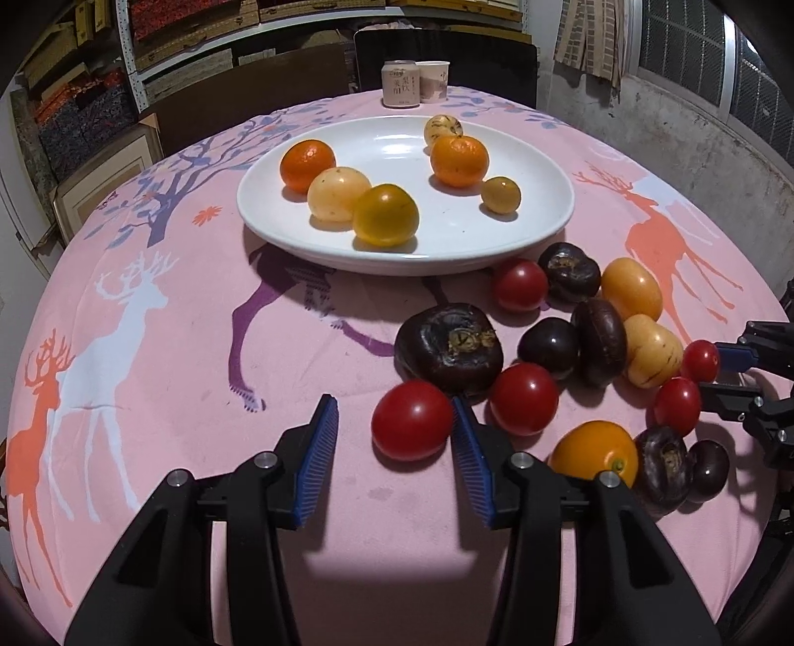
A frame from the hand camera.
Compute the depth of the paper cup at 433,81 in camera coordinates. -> 415 mm.
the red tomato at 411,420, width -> 29 mm.
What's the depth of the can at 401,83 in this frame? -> 393 mm.
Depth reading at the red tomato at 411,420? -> 102 mm.
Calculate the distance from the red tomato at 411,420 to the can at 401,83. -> 529 mm.
